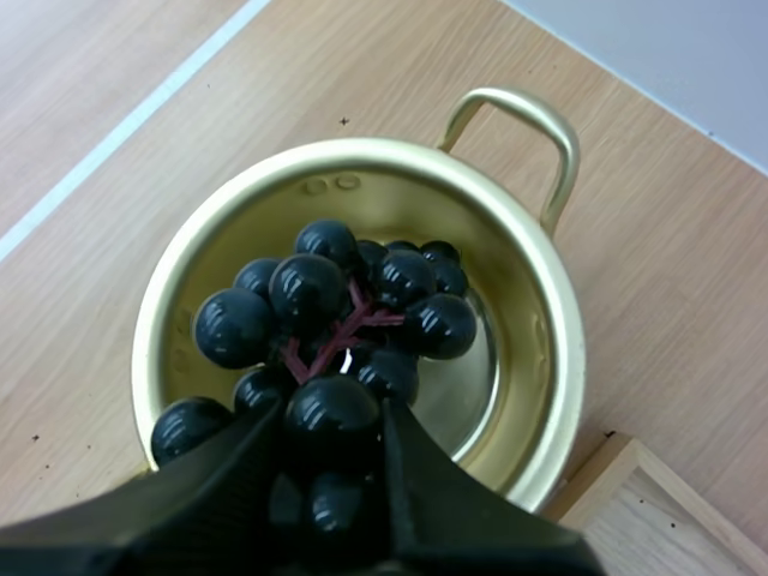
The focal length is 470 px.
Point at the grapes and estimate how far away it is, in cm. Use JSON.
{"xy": [323, 305], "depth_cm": 12.4}
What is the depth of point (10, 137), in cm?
29.4
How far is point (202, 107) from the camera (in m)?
0.282
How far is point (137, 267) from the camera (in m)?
0.263
